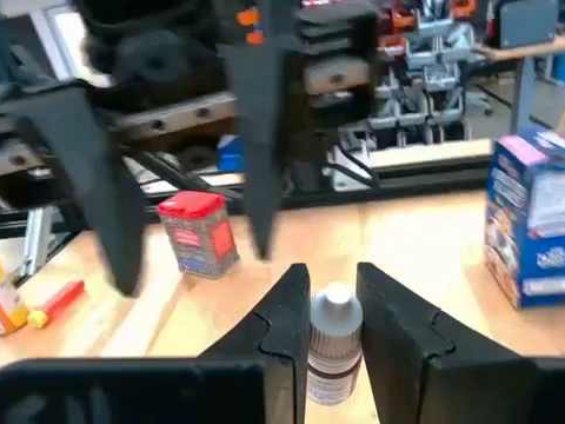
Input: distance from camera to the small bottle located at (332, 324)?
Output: It's 91 mm away.
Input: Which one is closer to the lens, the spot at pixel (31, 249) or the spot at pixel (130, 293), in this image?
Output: The spot at pixel (130, 293) is in front.
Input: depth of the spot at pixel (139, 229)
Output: Close to 140 mm.
